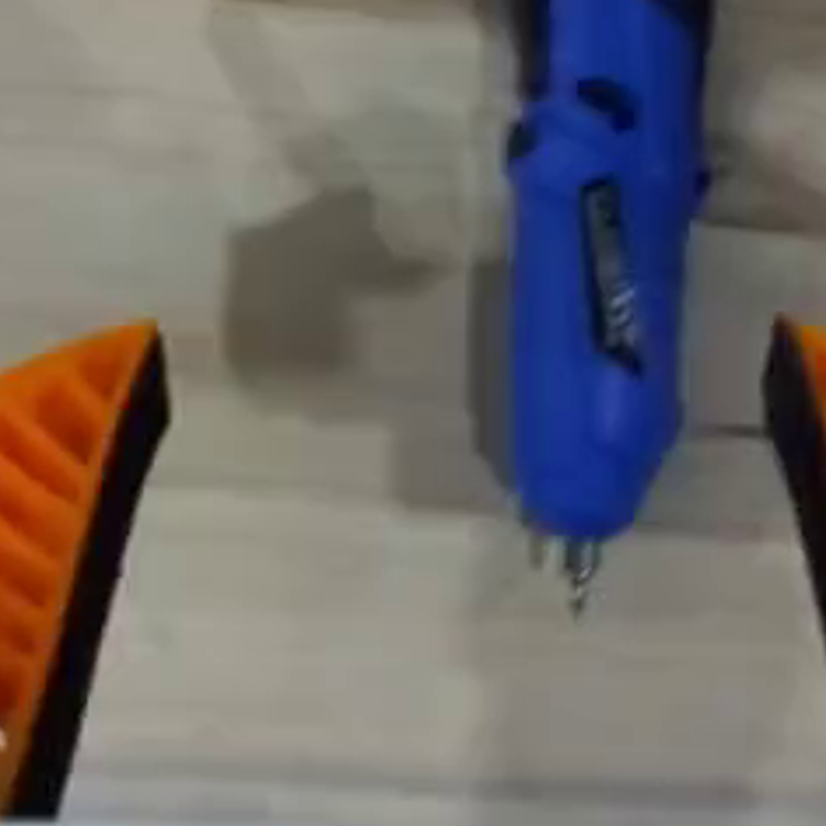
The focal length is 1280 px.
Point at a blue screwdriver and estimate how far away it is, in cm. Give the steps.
Position in the image: (610, 155)
Edges: (505, 159), (704, 168)
Size in the image = sqrt((704 - 505)^2 + (168 - 159)^2) = 199 px
Actual size: about 5.2 cm
Distance = focal length * actual size / size in the image = 1280 * 5.2 / 199 = 33.4 cm
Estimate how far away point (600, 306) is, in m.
0.328
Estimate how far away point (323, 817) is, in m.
0.378
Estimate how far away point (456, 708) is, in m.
0.378
